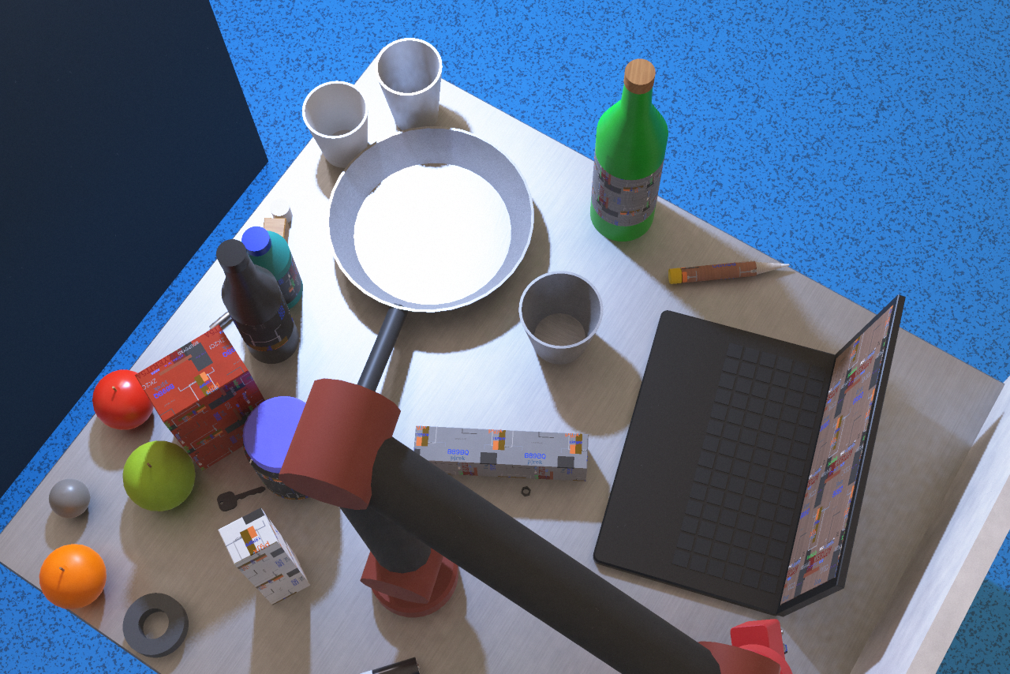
Q1. Find the depth of the bottle @ 629,159.
A1. 1.4 meters

Q2. Is the distance from the camera to the surface at 83,653 greater than the distance to the pan @ 427,226? (Y/N)
A2. Y

Q3. Need depth of the laptop @ 748,462 from the camera.
A3. 1.5 meters

